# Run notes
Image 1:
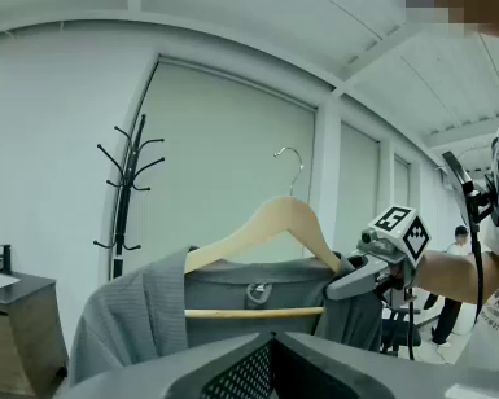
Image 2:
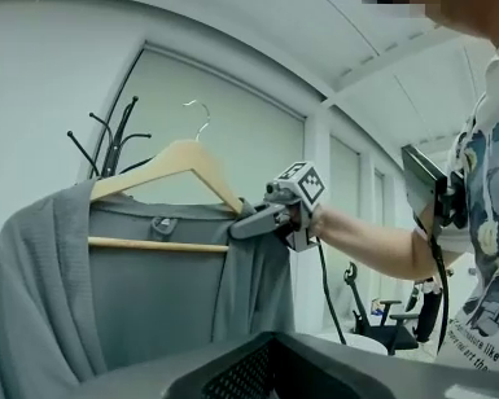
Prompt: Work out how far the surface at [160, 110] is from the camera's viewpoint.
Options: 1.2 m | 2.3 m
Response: 1.2 m

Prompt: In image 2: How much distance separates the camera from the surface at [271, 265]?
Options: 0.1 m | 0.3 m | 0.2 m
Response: 0.3 m

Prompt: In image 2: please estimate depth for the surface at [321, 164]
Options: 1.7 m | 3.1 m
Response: 1.7 m

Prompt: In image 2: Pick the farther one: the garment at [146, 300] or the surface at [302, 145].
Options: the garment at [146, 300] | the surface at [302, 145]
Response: the surface at [302, 145]

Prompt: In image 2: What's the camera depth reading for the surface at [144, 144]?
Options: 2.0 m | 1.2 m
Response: 1.2 m

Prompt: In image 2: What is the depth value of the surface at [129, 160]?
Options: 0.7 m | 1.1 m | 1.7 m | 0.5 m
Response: 1.1 m

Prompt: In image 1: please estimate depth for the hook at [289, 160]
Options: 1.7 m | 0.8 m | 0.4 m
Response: 1.7 m

